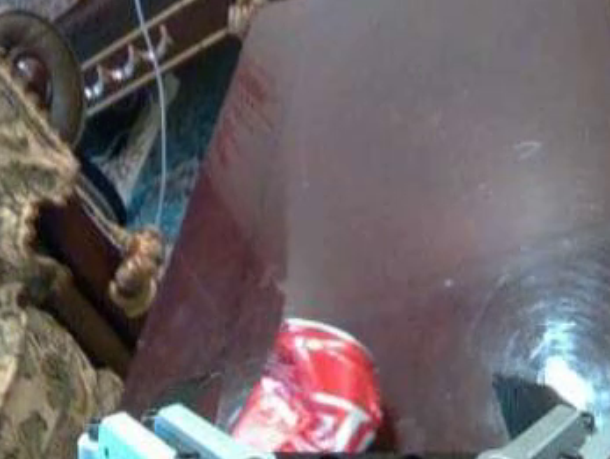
(1) camera to the red can located at (320,389) distance pls
No need to be exact. Spell it out.
Solution: ten inches
(2) Tell me how far into the scene the spot at (607,85) sits, measured from the camera. No need to be exact. Spell it out.
Solution: thirteen inches
(3) is the spot at (301,371) further away than 20 inches from cam
(Y/N)
Solution: N
(4) How far would I have to move to get from the spot at (533,264) to the spot at (57,44) in a straight line? No need to be exact. Spell it out.
Solution: thirty-six inches
(5) Depth reading at the spot at (533,264)? No need to be exact. Spell it out.
Solution: twelve inches
